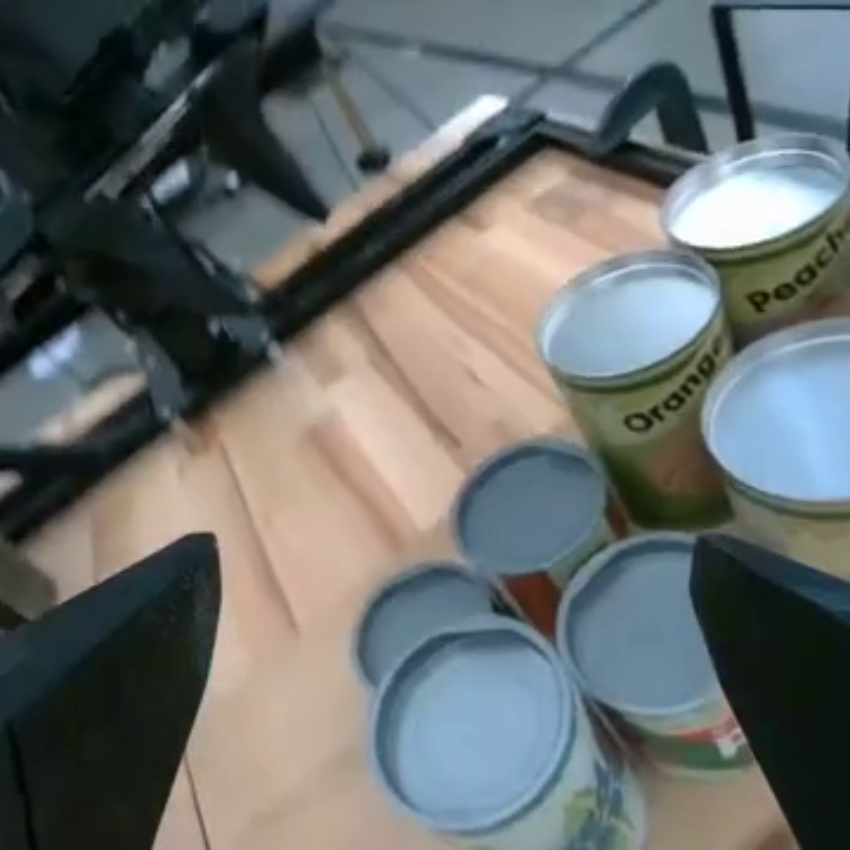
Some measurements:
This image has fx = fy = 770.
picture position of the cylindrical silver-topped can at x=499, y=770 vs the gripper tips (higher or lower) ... lower
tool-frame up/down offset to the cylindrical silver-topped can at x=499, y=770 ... down by 109 mm
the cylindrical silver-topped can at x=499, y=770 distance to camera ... 214 mm
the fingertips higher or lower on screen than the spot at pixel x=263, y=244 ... lower
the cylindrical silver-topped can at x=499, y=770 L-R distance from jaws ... right by 19 mm
